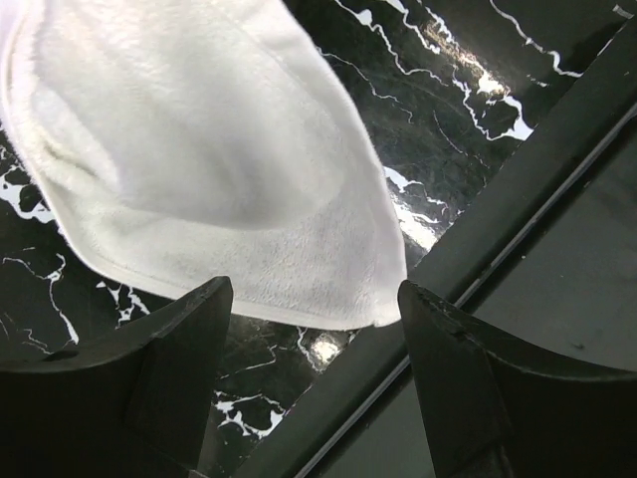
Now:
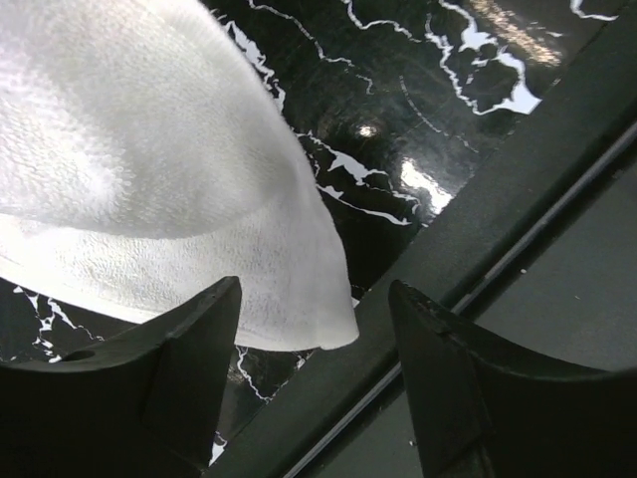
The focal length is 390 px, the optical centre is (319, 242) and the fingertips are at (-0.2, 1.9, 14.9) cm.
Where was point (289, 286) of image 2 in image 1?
[349, 273]
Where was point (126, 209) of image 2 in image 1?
[220, 202]
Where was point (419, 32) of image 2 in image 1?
[447, 78]
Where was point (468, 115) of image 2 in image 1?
[482, 140]
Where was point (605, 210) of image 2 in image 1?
[579, 210]
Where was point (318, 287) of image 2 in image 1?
[378, 271]
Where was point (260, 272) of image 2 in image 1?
[322, 263]
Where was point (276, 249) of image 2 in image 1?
[336, 243]
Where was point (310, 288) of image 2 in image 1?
[369, 273]
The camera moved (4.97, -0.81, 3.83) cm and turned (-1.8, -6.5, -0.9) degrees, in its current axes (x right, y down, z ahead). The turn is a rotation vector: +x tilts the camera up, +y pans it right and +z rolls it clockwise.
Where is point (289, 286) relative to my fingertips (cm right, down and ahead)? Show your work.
Same point in image 1: (349, 273)
Lens distortion: small
Corrected for the turn = (349, 273) rotated by (1.8, 6.5, 0.9) degrees = (394, 262)
Parallax in x = 394 − 289 = 105 px
Pixels from centre = 394 − 319 = 75 px
Depth = (focal length × move right − pixels from centre × move ahead) / parallax = (390 × 4.97 − 75 × 3.83) / 105 = (1938.3 − 287.25) / 105 = 1651.05 / 105 = 15.7 cm
Right of the camera = (x − centre x) × depth / focal length = (289 − 319) × 15.7 / 390 = -1.2 cm
Down from the camera = (y − centre y) × depth / focal length = (286 − 242) × 15.7 / 390 = 1.8 cm
From the fingertips = (right, down, depth) − fingertips = (-1.2, 1.8, 15.7) − (-0.2, 1.9, 14.9) = (-1.0, -0.1, 0.8) cm
Between the fingers? maybe
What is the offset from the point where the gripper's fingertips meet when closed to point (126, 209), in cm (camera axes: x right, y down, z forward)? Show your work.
Same point in image 1: (220, 202)
Lens distortion: small
Corrected for the turn = (220, 202) rotated by (1.8, 6.5, 0.9) degrees = (266, 189)
Parallax in x = 266 − 126 = 140 px
Pixels from centre = 266 − 319 = -53 px
Depth = (focal length × move right − pixels from centre × move ahead) / parallax = (390 × 4.97 − (-53) × 3.83) / 140 = (1938.3 − (-202.99)) / 140 = 2141.29 / 140 = 15.3 cm
Right of the camera = (x − centre x) × depth / focal length = (126 − 319) × 15.3 / 390 = -7.6 cm
Down from the camera = (y − centre y) × depth / focal length = (209 − 242) × 15.3 / 390 = -1.3 cm
From the fingertips = (right, down, depth) − fingertips = (-7.6, -1.3, 15.3) − (-0.2, 1.9, 14.9) = (-7.4, -3.2, 0.4) cm
Between the fingers? no
